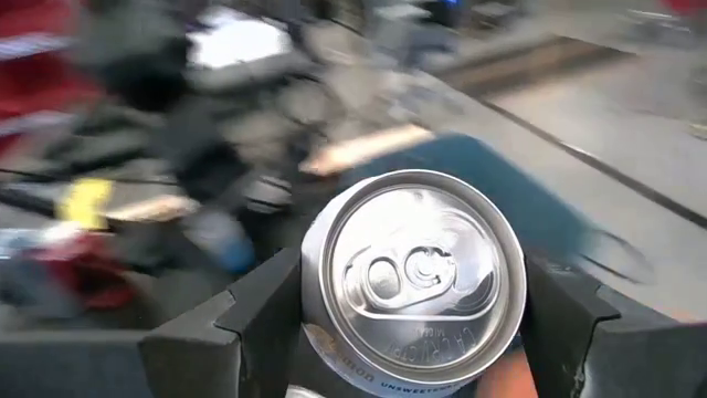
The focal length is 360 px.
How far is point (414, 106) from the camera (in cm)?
291.0
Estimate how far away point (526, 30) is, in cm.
406.0
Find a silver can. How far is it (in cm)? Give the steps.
Position in the image: (413, 266)
Endpoints: (303, 283), (526, 283)
Size in pixels = 526 - 303 = 223 px
Actual size ≈ 5.4 cm
Depth = focal length · actual size / size in pixels = 360 · 5.4 / 223 = 8.7 cm
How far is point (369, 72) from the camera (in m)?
2.77
